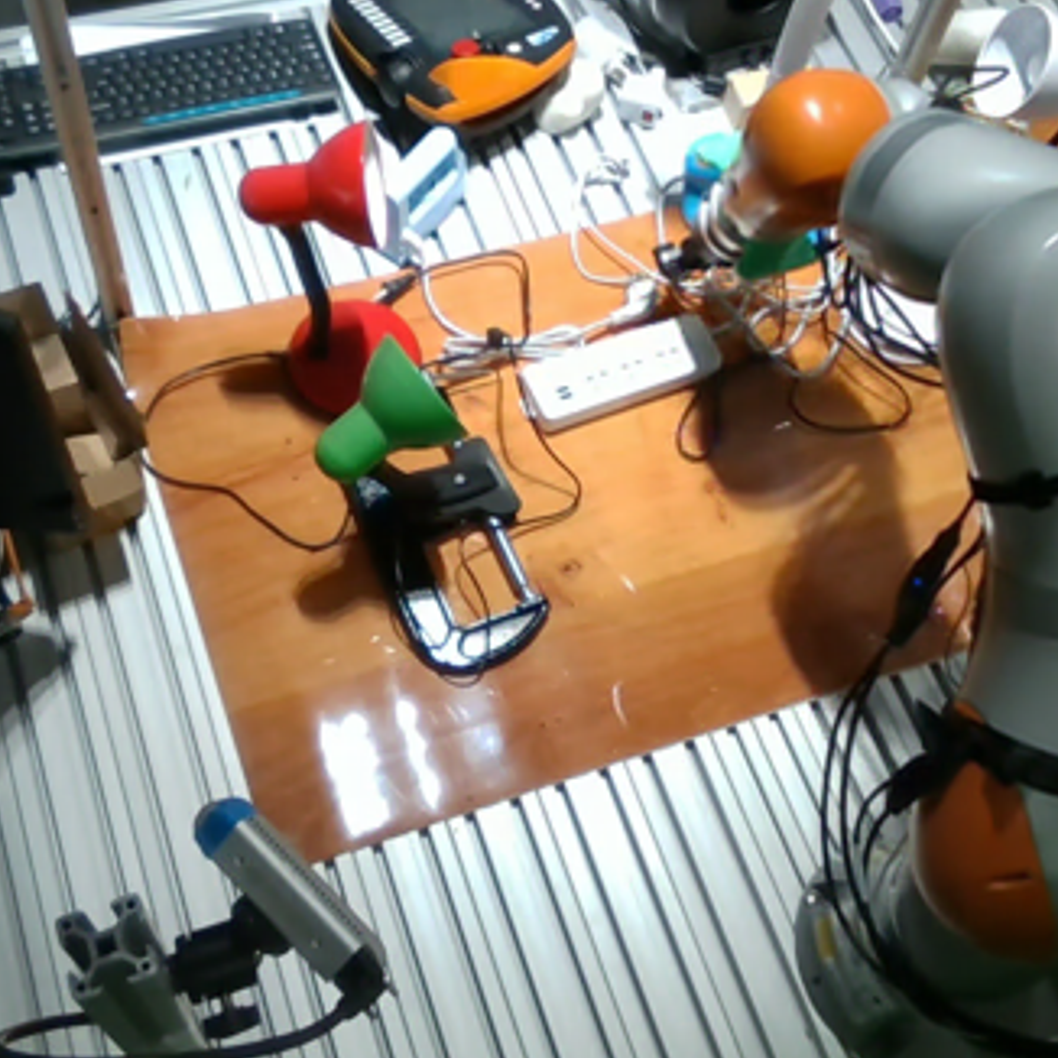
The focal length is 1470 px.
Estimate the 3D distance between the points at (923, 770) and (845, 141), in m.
0.51
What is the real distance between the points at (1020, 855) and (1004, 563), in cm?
18.7
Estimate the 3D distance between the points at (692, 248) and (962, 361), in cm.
64.0
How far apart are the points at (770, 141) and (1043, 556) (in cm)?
45.3
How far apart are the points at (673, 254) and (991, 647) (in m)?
0.67
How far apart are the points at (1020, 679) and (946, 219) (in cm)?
31.9
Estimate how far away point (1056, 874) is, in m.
0.94
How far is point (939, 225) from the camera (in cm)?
101.7
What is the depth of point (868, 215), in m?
1.07
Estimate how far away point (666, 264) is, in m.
1.50
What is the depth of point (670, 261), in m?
1.50
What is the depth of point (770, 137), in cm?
120.0
